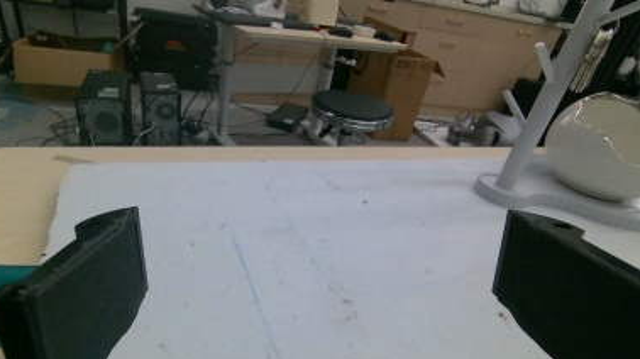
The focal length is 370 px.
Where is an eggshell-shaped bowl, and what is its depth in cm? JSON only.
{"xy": [593, 144], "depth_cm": 40.5}
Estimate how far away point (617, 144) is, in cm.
46.4
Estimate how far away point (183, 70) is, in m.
2.609
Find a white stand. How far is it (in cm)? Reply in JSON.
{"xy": [495, 190], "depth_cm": 41.2}
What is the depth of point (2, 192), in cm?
33.2
